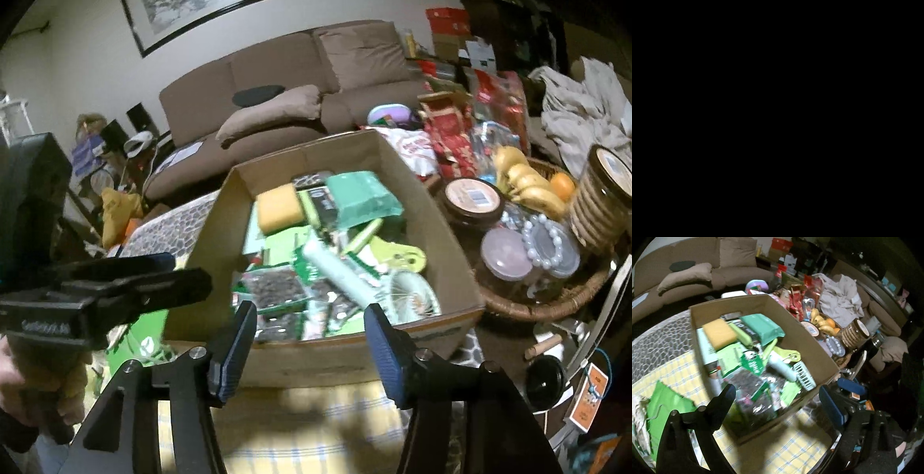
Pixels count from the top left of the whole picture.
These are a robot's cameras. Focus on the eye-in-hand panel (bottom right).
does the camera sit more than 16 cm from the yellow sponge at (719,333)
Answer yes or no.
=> yes
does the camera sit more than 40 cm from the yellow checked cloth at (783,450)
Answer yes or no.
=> no
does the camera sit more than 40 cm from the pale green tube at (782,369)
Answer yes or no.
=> no
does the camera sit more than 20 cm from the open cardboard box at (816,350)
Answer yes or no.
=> yes
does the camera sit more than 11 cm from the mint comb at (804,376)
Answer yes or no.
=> yes
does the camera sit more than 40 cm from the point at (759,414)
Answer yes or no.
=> no
